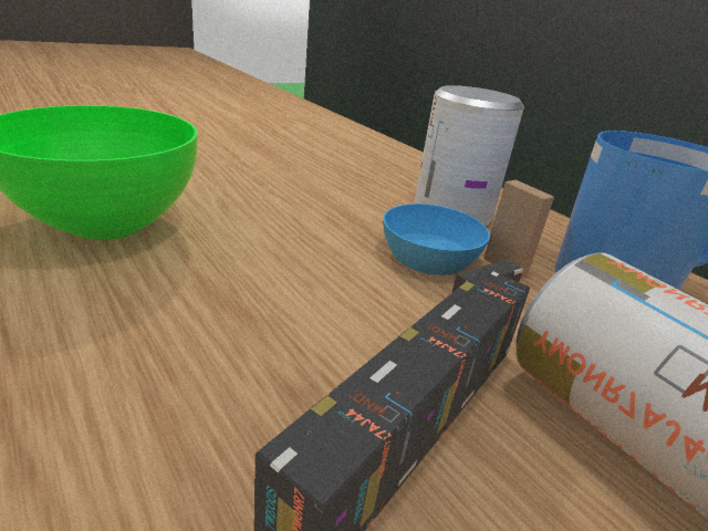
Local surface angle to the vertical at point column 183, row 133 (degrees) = 5
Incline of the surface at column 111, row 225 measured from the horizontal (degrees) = 49
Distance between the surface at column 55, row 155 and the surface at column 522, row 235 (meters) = 0.355
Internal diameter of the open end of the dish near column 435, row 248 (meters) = 0.078
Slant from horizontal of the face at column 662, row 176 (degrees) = 89
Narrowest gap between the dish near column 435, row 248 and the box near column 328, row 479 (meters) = 0.057
